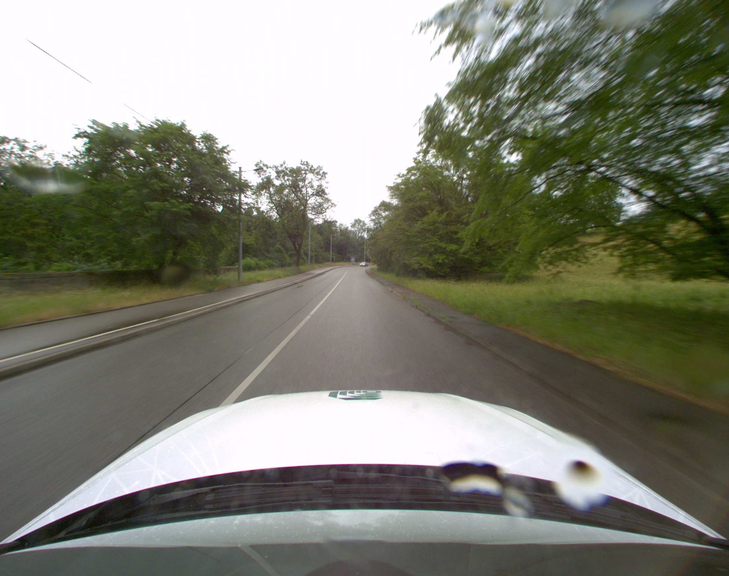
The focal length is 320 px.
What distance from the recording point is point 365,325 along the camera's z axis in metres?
8.82

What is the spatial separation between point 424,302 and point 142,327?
9.89 m

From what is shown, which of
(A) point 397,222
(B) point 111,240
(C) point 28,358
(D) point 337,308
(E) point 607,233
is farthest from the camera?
(A) point 397,222

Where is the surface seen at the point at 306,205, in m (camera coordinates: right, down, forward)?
(-8.00, -11.14, 42.89)

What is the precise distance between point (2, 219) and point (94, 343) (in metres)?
36.1

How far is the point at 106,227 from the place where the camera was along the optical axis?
15.8 meters

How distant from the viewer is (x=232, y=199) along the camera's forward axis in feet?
62.1

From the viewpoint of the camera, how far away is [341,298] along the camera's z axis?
52.2 ft

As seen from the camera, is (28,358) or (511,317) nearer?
(28,358)

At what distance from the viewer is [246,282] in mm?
23835

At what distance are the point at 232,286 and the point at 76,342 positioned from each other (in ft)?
47.9

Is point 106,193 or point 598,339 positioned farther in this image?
point 106,193

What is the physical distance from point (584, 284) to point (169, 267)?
2866cm

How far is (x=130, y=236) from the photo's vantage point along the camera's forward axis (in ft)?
53.7

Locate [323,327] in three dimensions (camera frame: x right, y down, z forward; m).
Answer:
(-1.09, 1.01, 8.39)

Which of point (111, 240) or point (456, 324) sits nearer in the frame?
point (456, 324)

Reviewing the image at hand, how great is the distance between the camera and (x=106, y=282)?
650 inches

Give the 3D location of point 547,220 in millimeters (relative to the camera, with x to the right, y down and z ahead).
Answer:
(6446, -2361, 11574)

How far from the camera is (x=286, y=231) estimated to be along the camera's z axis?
4293cm

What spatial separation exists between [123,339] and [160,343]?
100 cm

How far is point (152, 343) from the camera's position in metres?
6.66

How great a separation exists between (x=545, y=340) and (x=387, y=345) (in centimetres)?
315

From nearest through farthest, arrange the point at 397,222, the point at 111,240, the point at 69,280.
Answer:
the point at 69,280, the point at 111,240, the point at 397,222
